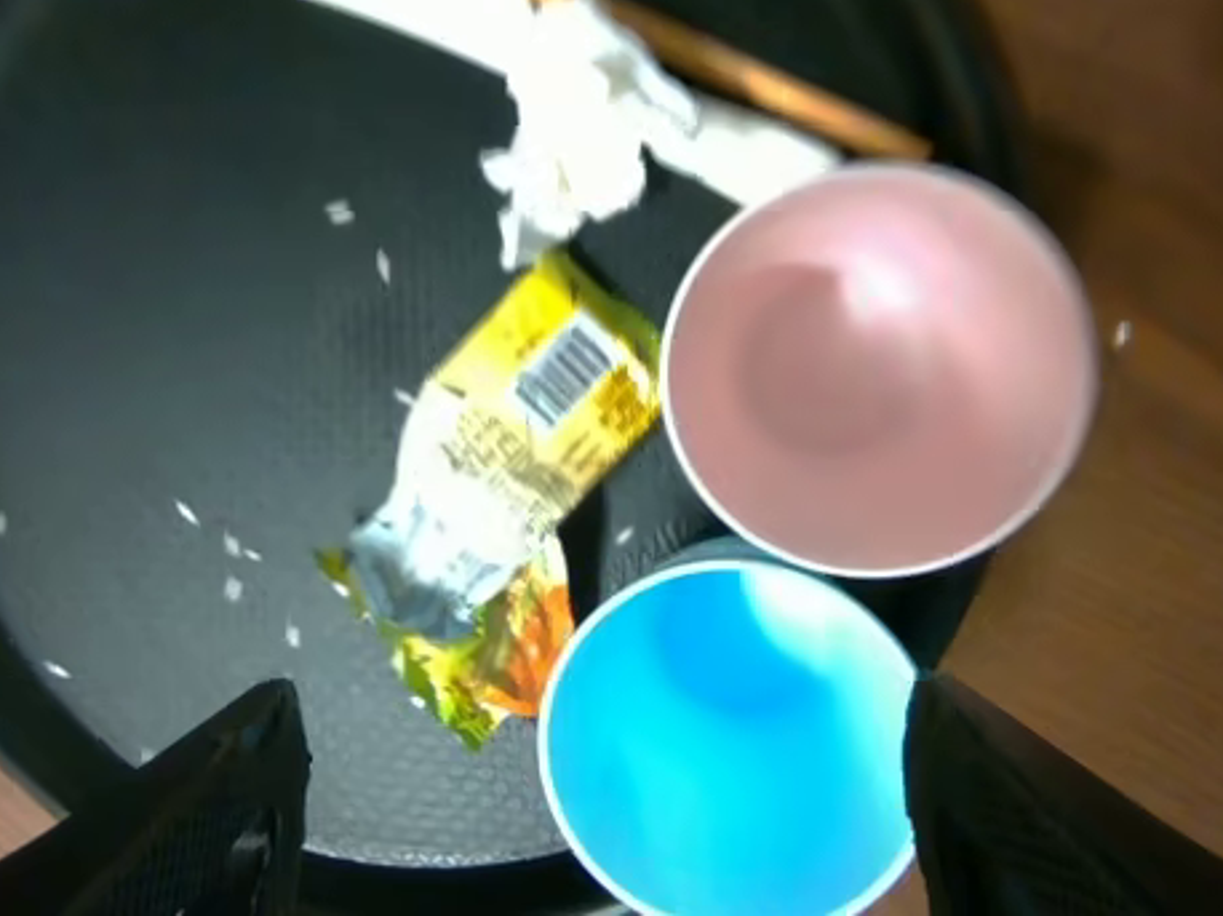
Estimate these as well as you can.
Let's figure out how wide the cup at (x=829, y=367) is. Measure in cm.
About 7.6 centimetres, judging by the image.

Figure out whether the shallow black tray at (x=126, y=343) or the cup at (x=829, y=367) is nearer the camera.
The cup is closer to the camera.

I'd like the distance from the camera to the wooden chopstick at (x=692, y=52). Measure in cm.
23.3 centimetres from the camera.

